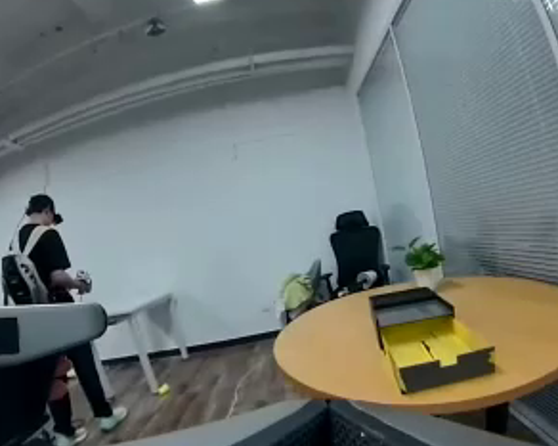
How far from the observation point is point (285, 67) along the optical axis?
2.73m

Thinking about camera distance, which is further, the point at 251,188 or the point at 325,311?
the point at 251,188

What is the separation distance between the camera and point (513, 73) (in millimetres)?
825

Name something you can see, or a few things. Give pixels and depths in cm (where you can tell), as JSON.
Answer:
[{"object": "box", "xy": [432, 339], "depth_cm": 61.1}, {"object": "person", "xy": [52, 259]}]

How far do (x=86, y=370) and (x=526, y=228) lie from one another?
270.3cm

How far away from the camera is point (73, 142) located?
10.649ft

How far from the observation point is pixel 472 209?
1251 mm

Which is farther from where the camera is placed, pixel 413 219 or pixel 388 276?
pixel 388 276

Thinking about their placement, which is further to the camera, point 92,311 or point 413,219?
point 413,219

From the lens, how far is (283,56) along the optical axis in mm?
2601

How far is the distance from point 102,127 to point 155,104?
71.3cm

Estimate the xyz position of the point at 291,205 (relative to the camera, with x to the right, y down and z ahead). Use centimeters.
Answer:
(12.8, -18.3, 305.6)

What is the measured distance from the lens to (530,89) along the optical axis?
76.0cm

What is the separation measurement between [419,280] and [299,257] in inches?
77.64

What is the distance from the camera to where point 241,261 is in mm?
3062

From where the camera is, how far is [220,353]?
2858 mm

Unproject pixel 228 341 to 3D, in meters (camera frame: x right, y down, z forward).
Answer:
(-0.578, 1.275, 3.016)

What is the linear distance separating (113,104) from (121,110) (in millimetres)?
106
